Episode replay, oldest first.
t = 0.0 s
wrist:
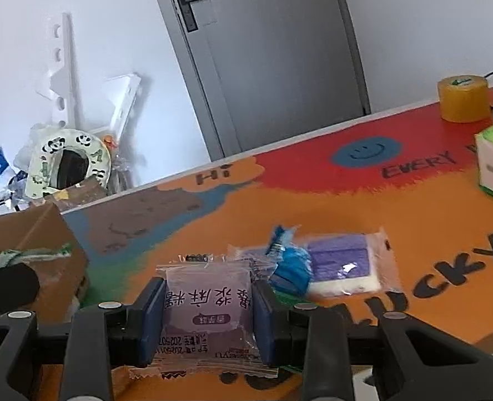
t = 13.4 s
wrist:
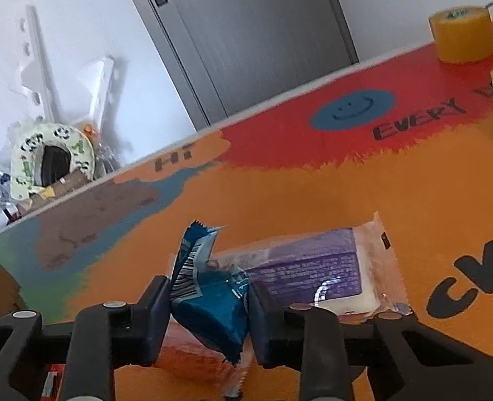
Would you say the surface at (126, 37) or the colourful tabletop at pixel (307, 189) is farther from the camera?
The surface at (126, 37).
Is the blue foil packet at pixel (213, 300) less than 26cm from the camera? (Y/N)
Y.
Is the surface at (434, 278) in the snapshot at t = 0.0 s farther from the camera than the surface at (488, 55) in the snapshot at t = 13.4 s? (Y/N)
N.
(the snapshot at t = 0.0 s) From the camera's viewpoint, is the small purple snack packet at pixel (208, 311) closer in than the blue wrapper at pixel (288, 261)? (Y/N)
Y.
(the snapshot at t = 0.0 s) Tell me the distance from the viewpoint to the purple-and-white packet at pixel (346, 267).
Approximately 29.7cm.
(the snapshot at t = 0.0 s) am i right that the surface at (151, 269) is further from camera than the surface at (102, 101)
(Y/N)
N.
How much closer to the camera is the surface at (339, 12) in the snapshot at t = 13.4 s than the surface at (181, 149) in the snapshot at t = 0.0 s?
27.2cm.
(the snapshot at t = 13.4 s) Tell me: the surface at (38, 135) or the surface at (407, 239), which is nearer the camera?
The surface at (407, 239).
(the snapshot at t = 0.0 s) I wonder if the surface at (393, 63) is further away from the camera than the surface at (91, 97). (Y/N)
N.
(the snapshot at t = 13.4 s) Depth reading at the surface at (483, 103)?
Approximately 32.6cm.
